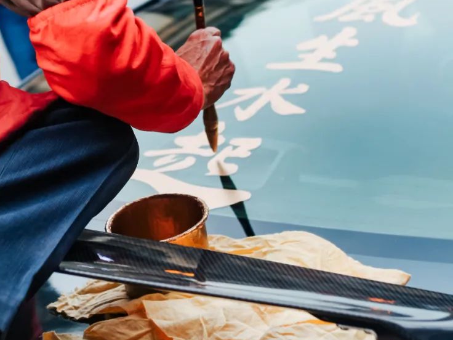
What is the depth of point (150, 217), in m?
1.993
